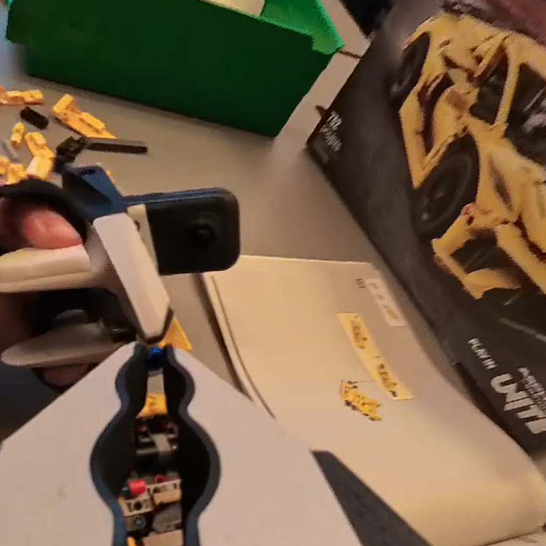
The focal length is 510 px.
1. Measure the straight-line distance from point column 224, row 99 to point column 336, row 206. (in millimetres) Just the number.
152
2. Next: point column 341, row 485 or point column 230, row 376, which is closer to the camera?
point column 341, row 485
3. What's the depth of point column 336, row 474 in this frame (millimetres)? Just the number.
88
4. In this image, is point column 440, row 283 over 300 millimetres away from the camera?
yep
